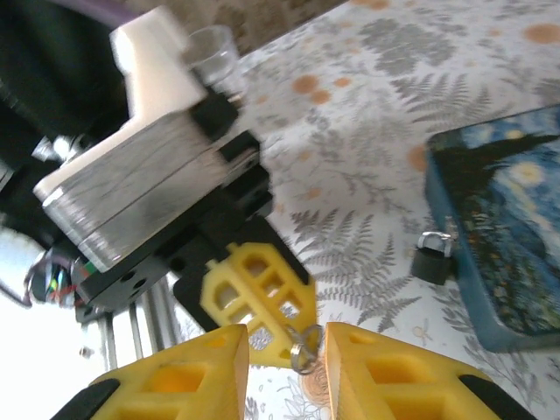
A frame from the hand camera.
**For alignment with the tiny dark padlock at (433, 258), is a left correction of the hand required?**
no

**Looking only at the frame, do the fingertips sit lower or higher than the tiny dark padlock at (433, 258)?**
lower

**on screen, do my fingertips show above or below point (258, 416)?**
above

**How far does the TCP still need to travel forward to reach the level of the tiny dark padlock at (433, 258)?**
about 17.3 centimeters

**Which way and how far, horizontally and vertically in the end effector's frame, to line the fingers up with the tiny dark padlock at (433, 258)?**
12.8 centimeters right, 8.8 centimeters down

